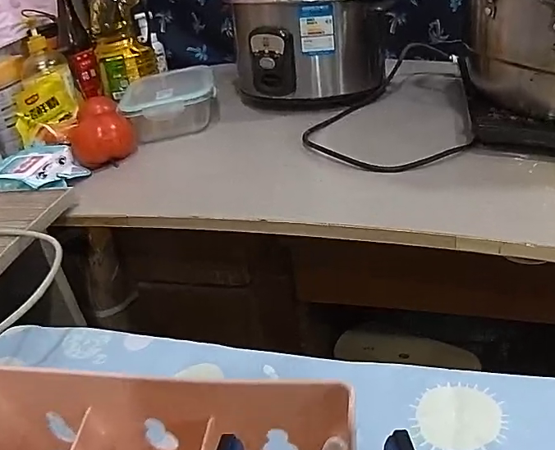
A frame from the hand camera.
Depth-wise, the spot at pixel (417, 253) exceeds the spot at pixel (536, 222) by 0.124m.
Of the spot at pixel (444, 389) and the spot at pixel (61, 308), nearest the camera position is the spot at pixel (444, 389).
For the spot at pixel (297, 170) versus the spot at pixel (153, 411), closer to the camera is the spot at pixel (153, 411).
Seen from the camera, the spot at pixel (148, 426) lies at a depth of 0.218m.
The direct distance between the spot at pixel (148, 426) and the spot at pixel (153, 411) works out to 0.013m.
